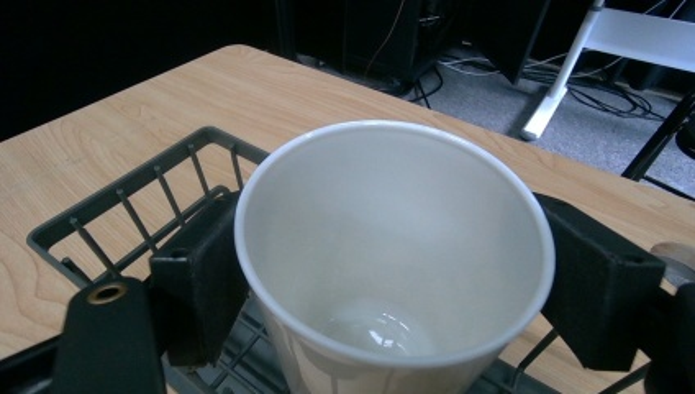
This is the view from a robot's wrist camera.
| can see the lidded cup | N. |
| pixel of the white paper cup | (394,247) |
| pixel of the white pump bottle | Not in frame. |
